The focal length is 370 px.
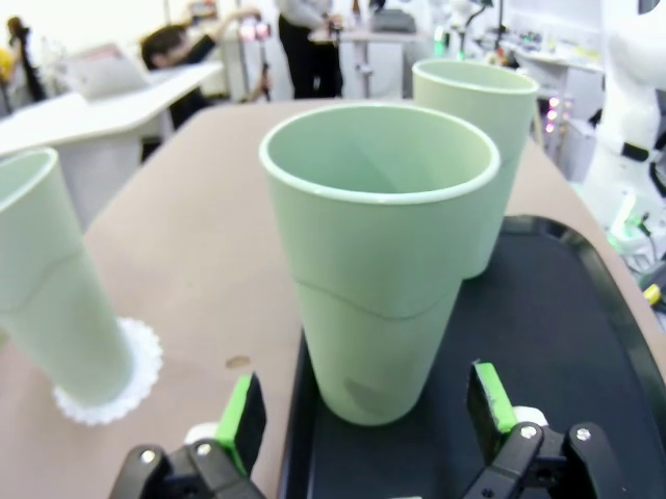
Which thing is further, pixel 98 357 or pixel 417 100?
pixel 417 100

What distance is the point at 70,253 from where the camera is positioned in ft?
0.553

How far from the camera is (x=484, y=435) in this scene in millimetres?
106

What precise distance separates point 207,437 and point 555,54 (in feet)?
7.562

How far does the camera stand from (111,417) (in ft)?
0.703

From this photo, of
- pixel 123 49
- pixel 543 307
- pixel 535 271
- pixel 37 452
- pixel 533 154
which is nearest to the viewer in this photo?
pixel 37 452

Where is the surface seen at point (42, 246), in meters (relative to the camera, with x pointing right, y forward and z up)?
(-0.147, 0.145, 0.011)

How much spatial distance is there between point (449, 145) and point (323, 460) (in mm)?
180

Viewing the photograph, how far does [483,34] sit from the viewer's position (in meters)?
2.140

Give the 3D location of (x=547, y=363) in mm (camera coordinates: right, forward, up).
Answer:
(152, 240, -68)

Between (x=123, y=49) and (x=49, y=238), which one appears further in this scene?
(x=123, y=49)

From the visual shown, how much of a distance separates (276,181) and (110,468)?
214mm

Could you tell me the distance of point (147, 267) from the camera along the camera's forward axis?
330 millimetres

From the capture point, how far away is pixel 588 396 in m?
0.215

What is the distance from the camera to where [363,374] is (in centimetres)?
16.7

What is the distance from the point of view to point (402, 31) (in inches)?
66.76

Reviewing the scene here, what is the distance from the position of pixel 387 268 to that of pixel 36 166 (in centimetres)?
21.6

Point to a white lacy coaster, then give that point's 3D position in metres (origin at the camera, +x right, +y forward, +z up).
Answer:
[142, 366], at (-0.146, 0.247, -0.072)
